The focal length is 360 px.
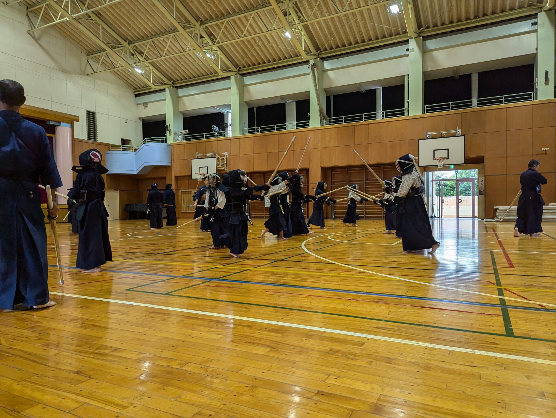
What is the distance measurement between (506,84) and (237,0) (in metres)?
13.2

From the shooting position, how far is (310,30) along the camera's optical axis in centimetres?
1814

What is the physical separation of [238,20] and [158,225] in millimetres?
11054

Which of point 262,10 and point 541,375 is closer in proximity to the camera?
point 541,375

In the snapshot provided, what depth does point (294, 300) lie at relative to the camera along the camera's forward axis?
3.40 m

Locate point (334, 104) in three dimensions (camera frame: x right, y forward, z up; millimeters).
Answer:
(3243, 20812, 5979)

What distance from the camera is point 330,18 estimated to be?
1733 cm

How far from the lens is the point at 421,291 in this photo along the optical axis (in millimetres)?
3607

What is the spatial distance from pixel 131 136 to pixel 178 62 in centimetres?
683

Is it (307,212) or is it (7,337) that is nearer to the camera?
(7,337)

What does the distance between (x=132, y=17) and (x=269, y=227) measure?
16.0 metres

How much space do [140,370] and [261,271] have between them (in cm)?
300

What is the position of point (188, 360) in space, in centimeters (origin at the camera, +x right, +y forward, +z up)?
(-53, 213, -89)

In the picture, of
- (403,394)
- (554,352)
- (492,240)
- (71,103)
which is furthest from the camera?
(71,103)

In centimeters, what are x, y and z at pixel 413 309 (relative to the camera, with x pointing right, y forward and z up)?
(113, 302, -84)

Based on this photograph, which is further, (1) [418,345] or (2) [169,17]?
(2) [169,17]

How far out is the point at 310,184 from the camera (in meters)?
19.5

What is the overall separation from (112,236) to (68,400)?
419 inches

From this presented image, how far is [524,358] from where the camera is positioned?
6.66ft

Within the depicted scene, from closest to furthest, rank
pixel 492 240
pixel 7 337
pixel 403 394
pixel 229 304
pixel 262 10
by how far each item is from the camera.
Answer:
pixel 403 394 < pixel 7 337 < pixel 229 304 < pixel 492 240 < pixel 262 10

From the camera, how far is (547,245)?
698cm

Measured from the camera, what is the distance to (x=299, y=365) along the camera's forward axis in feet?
6.62

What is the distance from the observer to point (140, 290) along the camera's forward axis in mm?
3988
